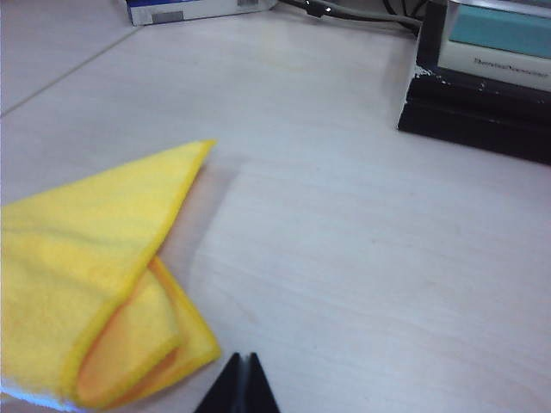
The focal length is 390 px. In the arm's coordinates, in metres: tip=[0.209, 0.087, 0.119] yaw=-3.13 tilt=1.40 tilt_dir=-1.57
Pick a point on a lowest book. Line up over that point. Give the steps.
Lowest book: pixel (473, 120)
Spot straight below the gripper: below the image
Gap right in the image ≈ 0.173 m
Gap up in the image ≈ 0.254 m
Image right, in the arm's axes = (cos(yaw), sin(yaw)) = (cos(-3.13), sin(-3.13)) = (-1.000, -0.012)
Image up, in the arm's axes = (-sin(yaw), cos(yaw)) = (0.012, -1.000)
Move = gap right × image right + gap up × image up = 0.173 × (-1.000, -0.012) + 0.254 × (0.012, -1.000) = (-0.170, -0.256) m
Target = tip + move = (0.209, 0.087) + (-0.170, -0.256) = (0.039, -0.169) m
Distance to move = √((-0.170)² + (-0.256)²) = 0.307 m
Already lined up (within 0.02 m)? 0.307 ≥ 0.02, so no
